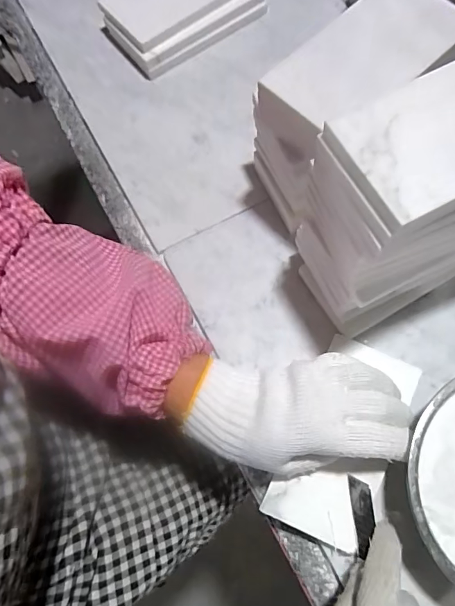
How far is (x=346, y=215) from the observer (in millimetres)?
268

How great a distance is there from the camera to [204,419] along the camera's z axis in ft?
0.999

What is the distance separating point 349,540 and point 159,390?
0.172 metres

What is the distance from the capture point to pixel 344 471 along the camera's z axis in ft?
1.047

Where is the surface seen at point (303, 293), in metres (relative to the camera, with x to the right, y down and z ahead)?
(0.069, -0.004, 0.393)

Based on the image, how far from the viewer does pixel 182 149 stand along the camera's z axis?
46.4cm

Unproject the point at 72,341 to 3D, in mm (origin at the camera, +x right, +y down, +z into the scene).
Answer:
(-90, 26, 282)

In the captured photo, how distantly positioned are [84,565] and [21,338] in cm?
19.1

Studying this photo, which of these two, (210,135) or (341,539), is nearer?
(341,539)

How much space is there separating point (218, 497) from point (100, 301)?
23.3 cm

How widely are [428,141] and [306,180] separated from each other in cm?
12.1

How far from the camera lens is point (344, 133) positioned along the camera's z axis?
25.2 cm

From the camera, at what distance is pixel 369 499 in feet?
0.995

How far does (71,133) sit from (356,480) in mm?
426

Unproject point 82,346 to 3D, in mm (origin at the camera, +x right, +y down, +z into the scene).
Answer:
(-85, 30, 284)

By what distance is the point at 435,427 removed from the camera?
28.9cm

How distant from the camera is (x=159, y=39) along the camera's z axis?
1.572ft

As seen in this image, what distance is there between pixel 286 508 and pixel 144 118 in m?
0.387

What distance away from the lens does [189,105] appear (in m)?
0.482
